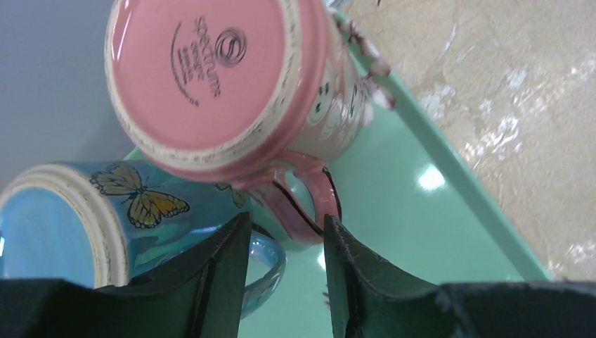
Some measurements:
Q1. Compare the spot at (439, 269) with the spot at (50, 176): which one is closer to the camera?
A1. the spot at (50, 176)

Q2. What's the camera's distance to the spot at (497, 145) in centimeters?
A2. approximately 17.7 cm

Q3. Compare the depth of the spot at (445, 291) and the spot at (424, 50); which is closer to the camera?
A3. the spot at (445, 291)

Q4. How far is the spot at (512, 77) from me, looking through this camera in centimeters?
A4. approximately 17.3 cm

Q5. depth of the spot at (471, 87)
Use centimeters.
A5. approximately 17.9 cm

